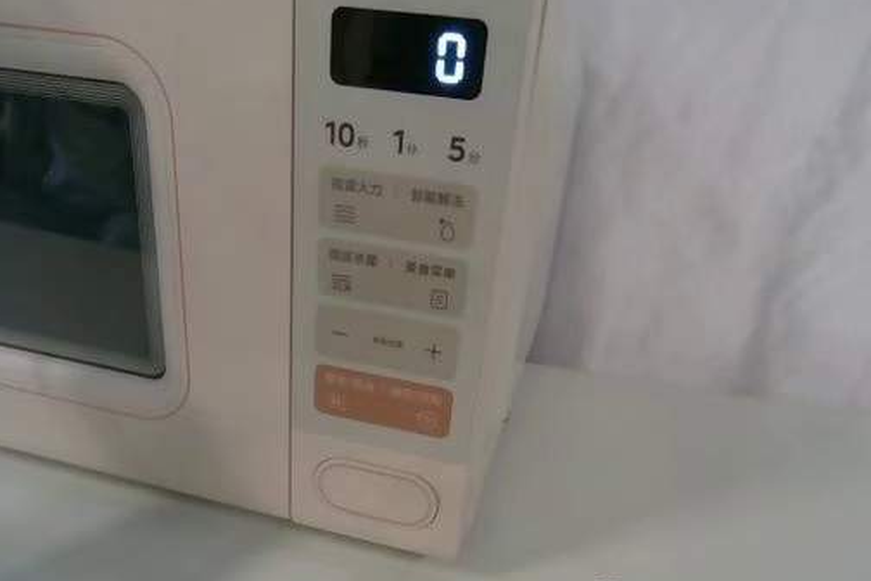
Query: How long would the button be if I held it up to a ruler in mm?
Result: Estimated 55 millimeters.
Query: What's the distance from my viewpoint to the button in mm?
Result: Depth: 298 millimeters.
